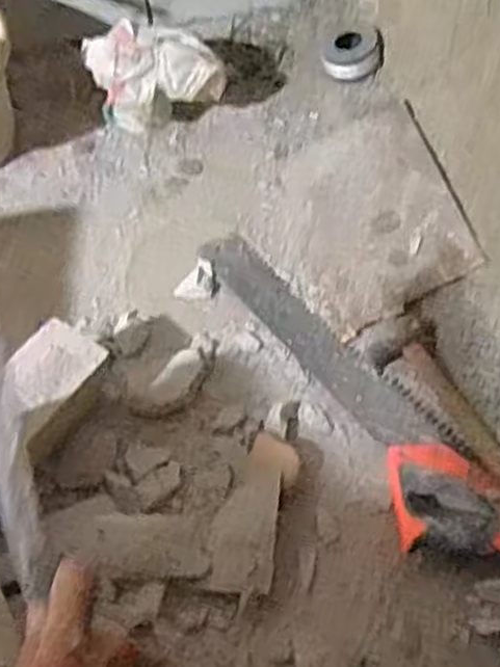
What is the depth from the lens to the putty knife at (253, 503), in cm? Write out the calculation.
Edge pixels: (271, 434), (231, 593)
Real size across the line of sight ≈ 17.1 cm
Size in the image = √((271 - 231)² + (593 - 434)²) = 164 px
Focal length ≈ 810 px
Distance from the camera = focal length × real size / size in the image = 810 × 17.1 / 164 = 84.5 cm
